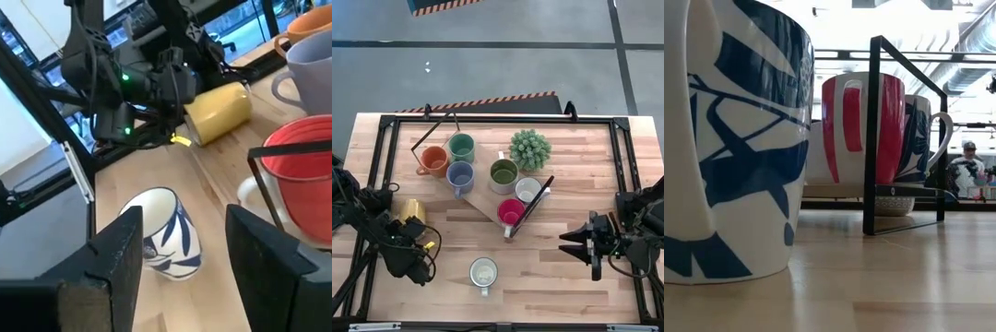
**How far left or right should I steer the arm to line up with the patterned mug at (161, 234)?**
Left 0.6 centimeters

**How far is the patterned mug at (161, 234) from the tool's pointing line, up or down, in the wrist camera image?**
Down 13.1 centimeters

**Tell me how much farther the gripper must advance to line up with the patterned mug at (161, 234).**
18.6 centimeters

